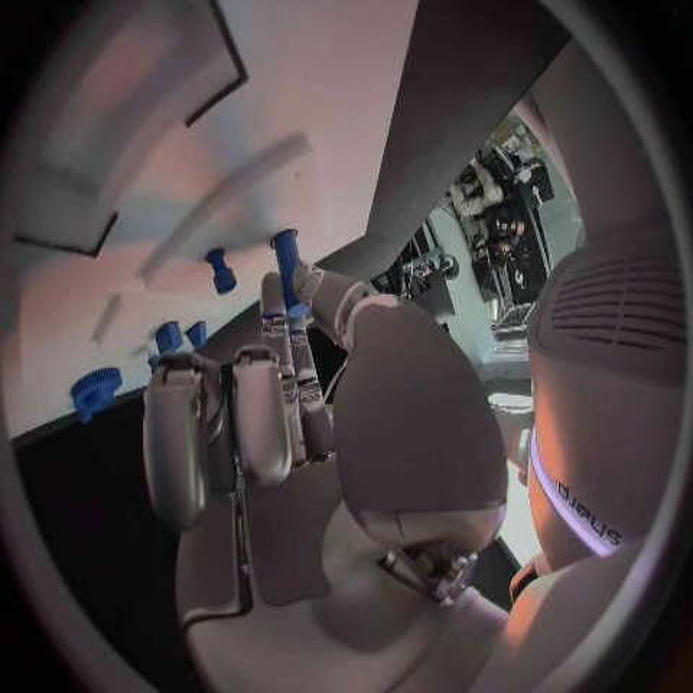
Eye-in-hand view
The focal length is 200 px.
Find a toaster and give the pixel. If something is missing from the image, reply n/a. n/a
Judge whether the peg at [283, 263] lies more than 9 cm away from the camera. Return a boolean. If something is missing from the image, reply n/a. True
